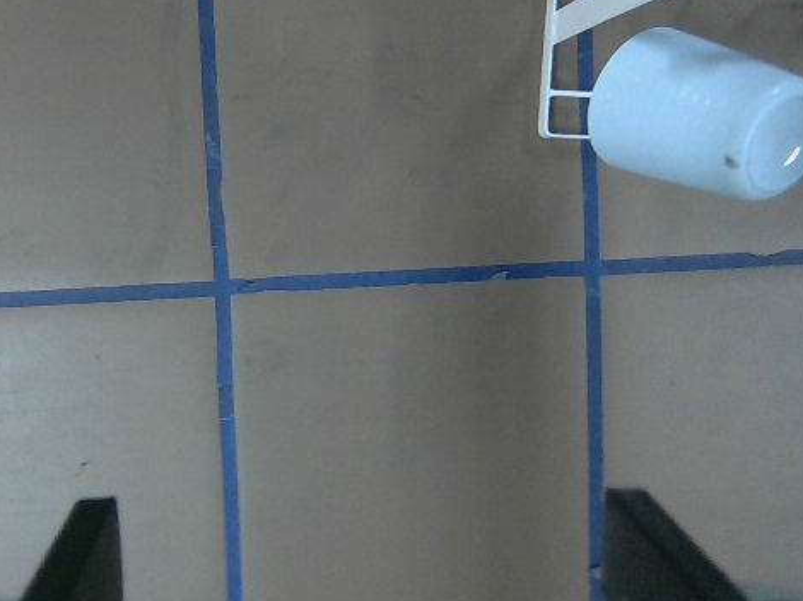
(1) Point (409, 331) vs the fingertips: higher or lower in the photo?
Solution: higher
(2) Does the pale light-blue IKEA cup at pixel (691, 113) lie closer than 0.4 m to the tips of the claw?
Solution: yes
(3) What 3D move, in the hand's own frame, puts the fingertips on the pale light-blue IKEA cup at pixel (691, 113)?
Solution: right: 0.167 m, then up: 0.086 m, then forward: 0.214 m
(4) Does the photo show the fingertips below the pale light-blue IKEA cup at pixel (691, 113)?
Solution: yes
